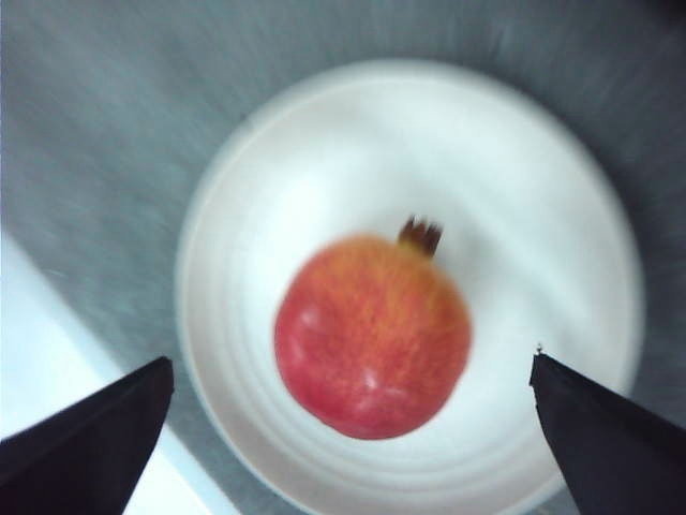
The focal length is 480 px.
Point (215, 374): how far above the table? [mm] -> 16 millimeters
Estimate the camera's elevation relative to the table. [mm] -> 219 millimeters
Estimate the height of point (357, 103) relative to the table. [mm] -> 17 millimeters
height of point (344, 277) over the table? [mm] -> 68 millimeters
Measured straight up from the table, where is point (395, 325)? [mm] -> 73 millimeters
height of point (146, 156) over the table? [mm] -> 0 millimeters
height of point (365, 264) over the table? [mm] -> 63 millimeters
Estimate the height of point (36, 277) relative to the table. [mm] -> 0 millimeters
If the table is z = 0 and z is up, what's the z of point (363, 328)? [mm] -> 76 millimeters
